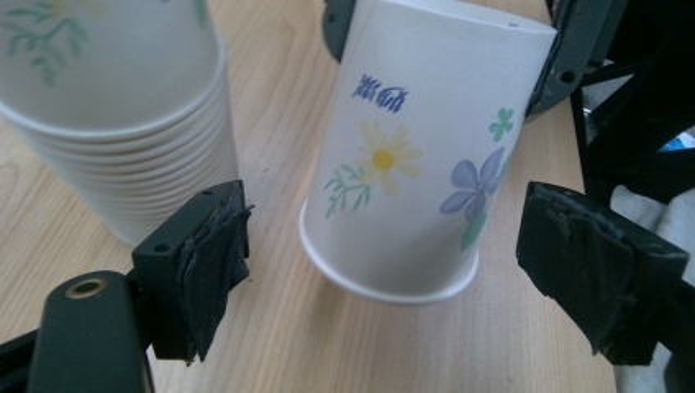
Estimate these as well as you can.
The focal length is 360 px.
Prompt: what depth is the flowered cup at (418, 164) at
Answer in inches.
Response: 3.5 inches

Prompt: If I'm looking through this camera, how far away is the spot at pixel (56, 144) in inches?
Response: 4.1 inches

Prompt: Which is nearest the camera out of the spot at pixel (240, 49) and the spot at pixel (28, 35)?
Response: the spot at pixel (28, 35)

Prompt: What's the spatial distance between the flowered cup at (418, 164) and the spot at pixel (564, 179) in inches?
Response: 9.0 inches

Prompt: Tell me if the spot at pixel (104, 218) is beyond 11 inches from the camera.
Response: no

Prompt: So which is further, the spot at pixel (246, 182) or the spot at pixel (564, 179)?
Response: the spot at pixel (564, 179)

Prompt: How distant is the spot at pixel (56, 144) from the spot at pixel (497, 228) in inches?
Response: 8.9 inches

